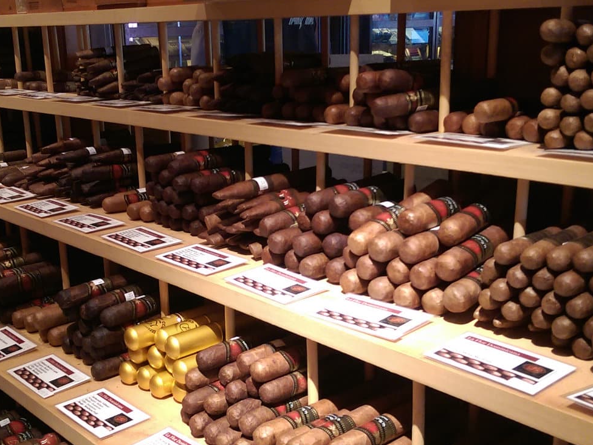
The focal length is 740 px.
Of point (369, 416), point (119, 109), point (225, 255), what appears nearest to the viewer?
point (369, 416)

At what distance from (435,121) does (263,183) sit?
2.21 ft

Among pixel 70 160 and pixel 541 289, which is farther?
pixel 70 160

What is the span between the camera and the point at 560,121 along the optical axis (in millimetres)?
1716

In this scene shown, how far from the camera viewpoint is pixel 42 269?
326 centimetres

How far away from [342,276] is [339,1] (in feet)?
2.48

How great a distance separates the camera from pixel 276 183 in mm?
2519

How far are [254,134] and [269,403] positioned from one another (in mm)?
815

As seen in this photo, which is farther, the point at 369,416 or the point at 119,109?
the point at 119,109

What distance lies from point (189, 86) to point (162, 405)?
3.86ft

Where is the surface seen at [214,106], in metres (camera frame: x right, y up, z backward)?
(-0.30, 0.42, -2.68)

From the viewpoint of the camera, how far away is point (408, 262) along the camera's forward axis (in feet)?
6.15

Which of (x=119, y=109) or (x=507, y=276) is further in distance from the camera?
(x=119, y=109)

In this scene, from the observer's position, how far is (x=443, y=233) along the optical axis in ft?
6.09

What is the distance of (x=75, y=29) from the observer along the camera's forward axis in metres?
4.44

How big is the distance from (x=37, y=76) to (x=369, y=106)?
2378 millimetres

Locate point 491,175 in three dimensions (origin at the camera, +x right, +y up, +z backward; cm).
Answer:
(58, 14, -227)

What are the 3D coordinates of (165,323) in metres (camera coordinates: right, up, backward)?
(-0.47, -0.36, -2.63)

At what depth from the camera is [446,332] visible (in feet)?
5.80

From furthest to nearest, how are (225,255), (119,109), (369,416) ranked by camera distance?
1. (119,109)
2. (225,255)
3. (369,416)

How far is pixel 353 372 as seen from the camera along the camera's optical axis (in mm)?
2394

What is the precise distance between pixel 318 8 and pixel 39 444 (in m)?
1.75

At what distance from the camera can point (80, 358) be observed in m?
2.81
